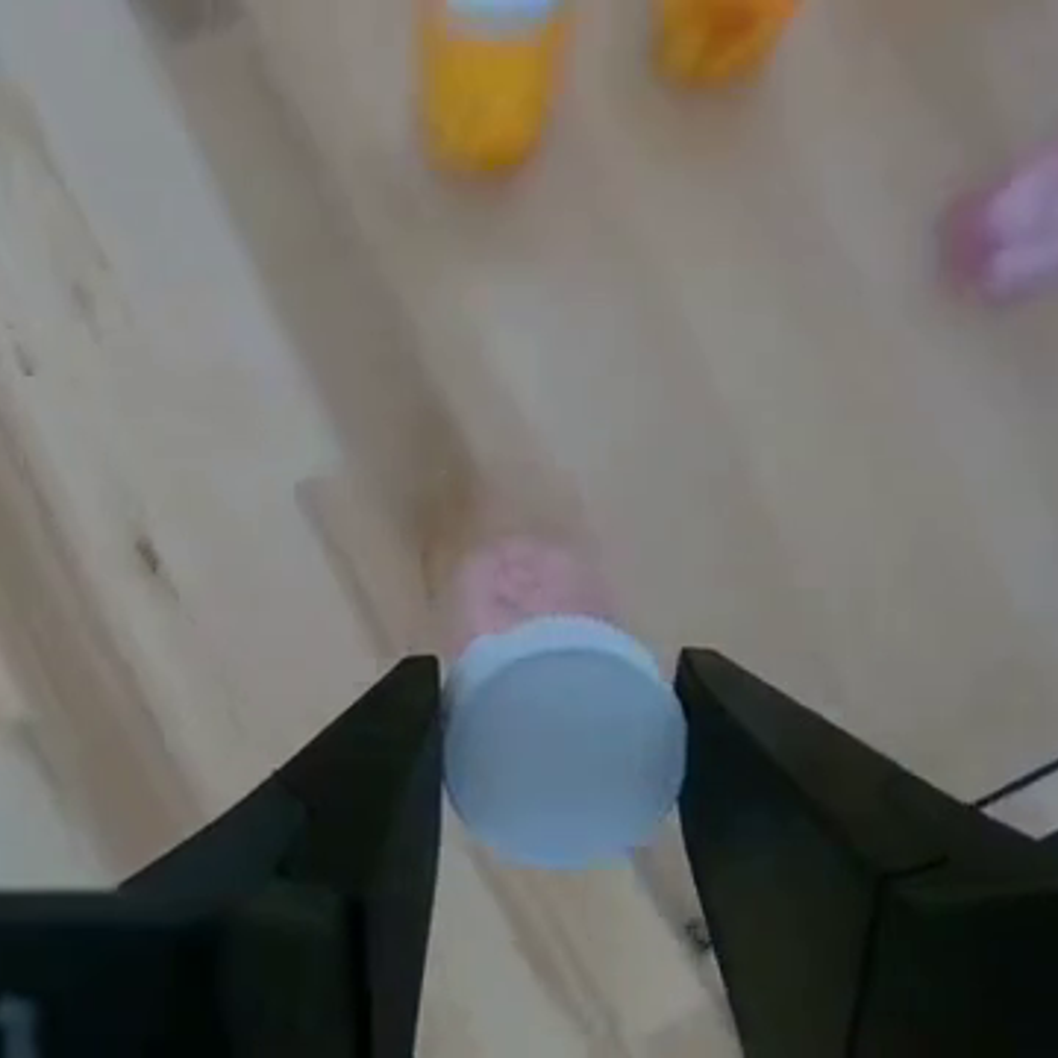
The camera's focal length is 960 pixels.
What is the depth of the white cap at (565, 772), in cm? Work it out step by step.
Physical size ≈ 2.6 cm
Edges: (565, 618), (565, 868)
Size in the image = 868 − 618 = 250 px
Distance = focal length × physical size ÷ size in the image = 960 × 2.6 ÷ 250 = 10.0 cm
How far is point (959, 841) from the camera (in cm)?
6.4
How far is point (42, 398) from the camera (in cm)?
31.0
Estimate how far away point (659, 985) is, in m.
0.315
